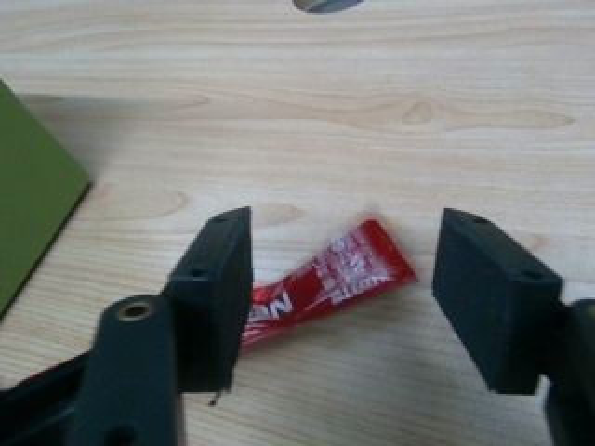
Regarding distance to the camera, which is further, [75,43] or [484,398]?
[75,43]

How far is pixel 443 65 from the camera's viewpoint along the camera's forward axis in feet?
0.618

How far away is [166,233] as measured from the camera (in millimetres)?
164

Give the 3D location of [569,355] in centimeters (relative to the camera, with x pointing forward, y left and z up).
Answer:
(6.4, -4.4, -2.1)

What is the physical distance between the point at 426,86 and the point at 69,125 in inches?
7.37

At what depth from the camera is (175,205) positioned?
17.2 cm

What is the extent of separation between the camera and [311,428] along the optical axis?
113mm

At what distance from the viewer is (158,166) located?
0.614 ft

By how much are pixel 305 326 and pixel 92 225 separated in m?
0.106

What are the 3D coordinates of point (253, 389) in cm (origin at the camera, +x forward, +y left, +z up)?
(12.2, 1.3, -5.0)

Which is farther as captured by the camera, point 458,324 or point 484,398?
point 484,398

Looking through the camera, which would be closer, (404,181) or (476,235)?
(476,235)

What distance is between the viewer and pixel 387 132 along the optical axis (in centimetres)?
17.1

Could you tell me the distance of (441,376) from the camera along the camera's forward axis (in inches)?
4.48

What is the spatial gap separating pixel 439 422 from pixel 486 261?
0.056m

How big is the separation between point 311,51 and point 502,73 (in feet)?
0.314

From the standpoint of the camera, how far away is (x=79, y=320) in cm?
14.9

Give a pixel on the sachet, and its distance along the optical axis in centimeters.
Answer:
[348,274], 12.5 centimeters
